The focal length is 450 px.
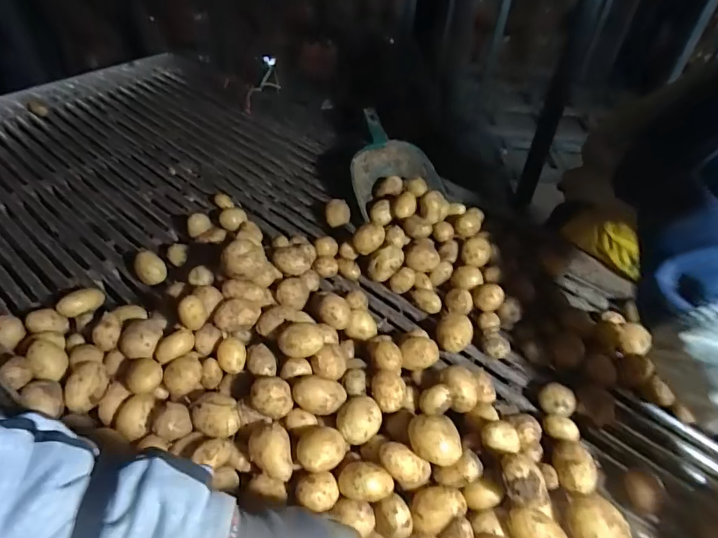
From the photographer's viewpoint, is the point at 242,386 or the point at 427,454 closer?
the point at 427,454

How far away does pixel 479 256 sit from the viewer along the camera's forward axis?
0.767 meters

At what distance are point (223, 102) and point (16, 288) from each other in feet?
2.367

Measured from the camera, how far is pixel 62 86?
120.1 cm

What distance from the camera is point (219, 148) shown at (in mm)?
1063

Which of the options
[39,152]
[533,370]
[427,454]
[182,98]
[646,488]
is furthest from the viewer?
[182,98]

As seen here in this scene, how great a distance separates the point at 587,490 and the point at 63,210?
3.241ft

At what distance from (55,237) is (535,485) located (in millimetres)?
874

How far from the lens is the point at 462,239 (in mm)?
815

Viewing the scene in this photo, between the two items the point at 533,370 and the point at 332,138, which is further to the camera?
the point at 332,138

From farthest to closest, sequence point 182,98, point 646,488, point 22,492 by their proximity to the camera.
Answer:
point 182,98, point 646,488, point 22,492

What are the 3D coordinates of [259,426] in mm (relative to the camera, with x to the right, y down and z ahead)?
(-120, 189, 532)

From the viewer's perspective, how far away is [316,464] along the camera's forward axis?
19.03 inches

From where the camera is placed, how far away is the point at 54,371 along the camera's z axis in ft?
1.789

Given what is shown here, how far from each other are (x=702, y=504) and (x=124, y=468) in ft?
2.190

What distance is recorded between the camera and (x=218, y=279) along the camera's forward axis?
26.68 inches

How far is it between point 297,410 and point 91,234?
0.564m

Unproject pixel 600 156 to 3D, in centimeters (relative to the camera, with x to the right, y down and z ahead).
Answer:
(40.6, -19.0, 79.1)

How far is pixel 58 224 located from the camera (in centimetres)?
83.8

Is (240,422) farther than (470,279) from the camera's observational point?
No

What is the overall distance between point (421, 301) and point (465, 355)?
0.108 meters

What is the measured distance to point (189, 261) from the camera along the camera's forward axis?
0.751 metres

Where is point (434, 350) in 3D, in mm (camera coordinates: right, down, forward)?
(104, 114, 643)
